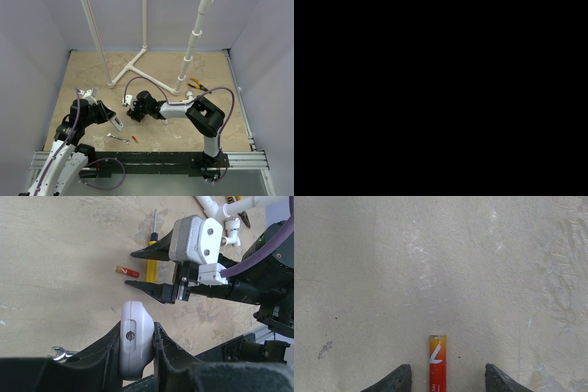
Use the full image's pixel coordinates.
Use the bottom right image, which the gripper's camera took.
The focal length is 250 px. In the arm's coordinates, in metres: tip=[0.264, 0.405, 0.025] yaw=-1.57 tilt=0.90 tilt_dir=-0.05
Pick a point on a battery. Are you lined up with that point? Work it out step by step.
Battery: pixel (437, 371)
Spot straight below the gripper: (447, 370)
Offset right in the image ≈ -0.006 m
Offset up in the image ≈ -0.001 m
Image right, in the arm's axes = (cos(yaw), sin(yaw)) = (cos(-1.57), sin(-1.57)) = (0.001, -1.000)
Image up, in the arm's axes = (-sin(yaw), cos(yaw)) = (1.000, 0.001)
Move = offset right × image right + offset up × image up = -0.006 × (0.001, -1.000) + (-0.001) × (1.000, 0.001) = (-0.001, 0.006) m
Goal = tip + move = (0.264, 0.405) + (-0.001, 0.006) = (0.263, 0.411) m
Length of the move = √((-0.001)² + 0.006²) = 0.006 m
Lined up (within 0.02 m)? 0.006 < 0.02, so yes
